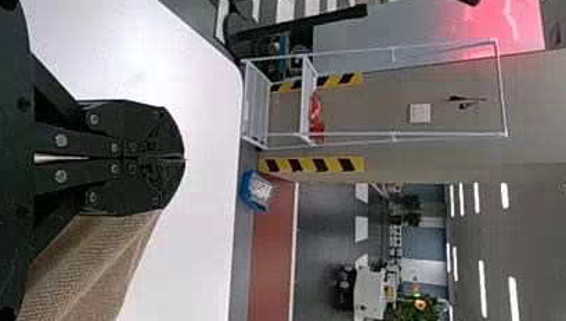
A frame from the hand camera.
Which is closer to the camera if you compare point column 159, row 29 and point column 296, row 285?
=> Point column 159, row 29 is closer.
Next: depth of point column 295, row 103 minus depth of point column 493, row 39. I need it in metres.
=> by 0.6 m
Is it the case that point column 209, row 163 lies farther from the camera than point column 522, row 94?
=> no
Depth to point column 501, row 18, please. I need it in metres.
=> Its depth is about 1.9 m.
